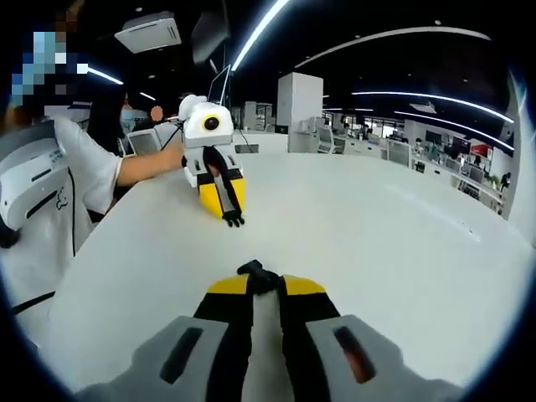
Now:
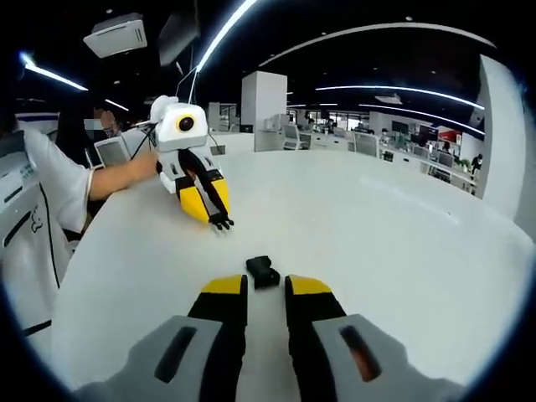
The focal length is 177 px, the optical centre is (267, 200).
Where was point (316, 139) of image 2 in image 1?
[351, 144]
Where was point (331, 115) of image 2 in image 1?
[366, 121]
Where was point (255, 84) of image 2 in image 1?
[291, 85]
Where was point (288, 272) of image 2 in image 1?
[285, 273]
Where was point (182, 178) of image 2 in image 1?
[203, 174]
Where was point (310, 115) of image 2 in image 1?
[345, 120]
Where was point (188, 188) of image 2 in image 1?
[207, 184]
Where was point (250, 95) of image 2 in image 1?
[286, 97]
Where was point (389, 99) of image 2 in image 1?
[423, 107]
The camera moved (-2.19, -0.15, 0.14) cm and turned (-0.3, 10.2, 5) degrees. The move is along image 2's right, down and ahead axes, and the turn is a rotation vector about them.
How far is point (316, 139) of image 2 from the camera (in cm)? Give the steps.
Match in image 1: (351, 144)
Lens distortion: too large to triangulate
Depth ≈ 289.0 cm
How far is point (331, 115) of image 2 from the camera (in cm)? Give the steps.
Match in image 1: (366, 121)
Lens distortion: too large to triangulate
Depth ≈ 511.5 cm
